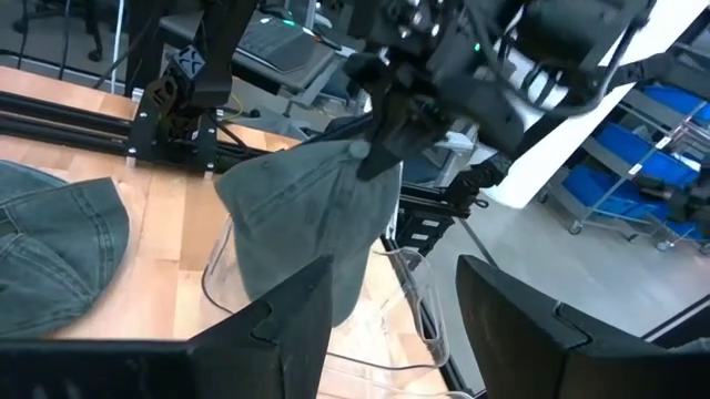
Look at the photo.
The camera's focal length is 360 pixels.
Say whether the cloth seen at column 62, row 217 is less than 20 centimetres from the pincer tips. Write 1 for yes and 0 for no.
0

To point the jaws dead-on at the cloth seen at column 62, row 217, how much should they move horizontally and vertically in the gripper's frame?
32.5 centimetres to the left, 8.8 centimetres down

